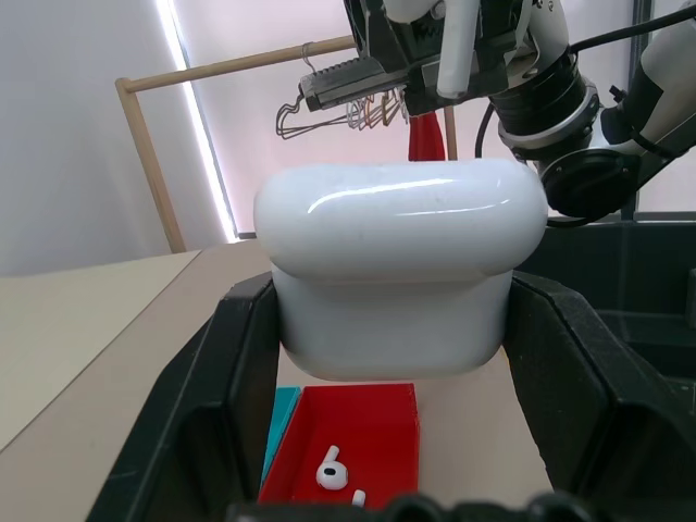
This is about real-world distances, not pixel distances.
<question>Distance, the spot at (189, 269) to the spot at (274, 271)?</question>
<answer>Approx. 60.7 centimeters.</answer>
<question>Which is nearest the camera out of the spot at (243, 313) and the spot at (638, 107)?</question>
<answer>The spot at (243, 313).</answer>
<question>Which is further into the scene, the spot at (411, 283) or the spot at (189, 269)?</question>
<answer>The spot at (189, 269).</answer>
